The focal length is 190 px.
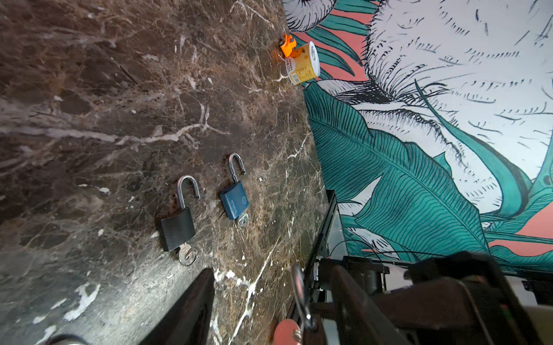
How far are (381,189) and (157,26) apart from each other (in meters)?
0.68

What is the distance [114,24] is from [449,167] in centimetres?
73.4

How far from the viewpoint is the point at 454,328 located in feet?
0.30

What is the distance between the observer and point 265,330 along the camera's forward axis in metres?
0.29

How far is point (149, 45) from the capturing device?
19.1cm

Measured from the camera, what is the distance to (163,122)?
194mm

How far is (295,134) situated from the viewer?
0.47 m

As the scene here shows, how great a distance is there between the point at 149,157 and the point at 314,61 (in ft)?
1.42

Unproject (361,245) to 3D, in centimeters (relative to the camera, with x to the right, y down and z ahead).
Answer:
(35.0, 28.3, 74.3)

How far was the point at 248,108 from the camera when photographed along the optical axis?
0.32m

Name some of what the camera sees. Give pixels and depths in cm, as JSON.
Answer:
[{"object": "black padlock", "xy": [176, 228], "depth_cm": 18.0}, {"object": "pinkish-red disc", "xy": [286, 331], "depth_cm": 30.0}, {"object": "blue padlock", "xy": [235, 203], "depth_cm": 24.7}, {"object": "silver key", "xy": [189, 256], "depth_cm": 19.6}]

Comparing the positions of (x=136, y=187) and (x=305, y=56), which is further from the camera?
(x=305, y=56)

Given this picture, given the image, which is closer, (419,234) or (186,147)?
(186,147)

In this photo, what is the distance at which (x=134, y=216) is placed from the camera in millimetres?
163

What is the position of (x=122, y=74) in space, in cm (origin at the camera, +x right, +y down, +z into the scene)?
(-12.8, -7.4, 16.8)

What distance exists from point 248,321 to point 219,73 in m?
0.32

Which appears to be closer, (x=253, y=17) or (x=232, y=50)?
(x=232, y=50)

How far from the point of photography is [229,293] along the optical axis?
239 millimetres
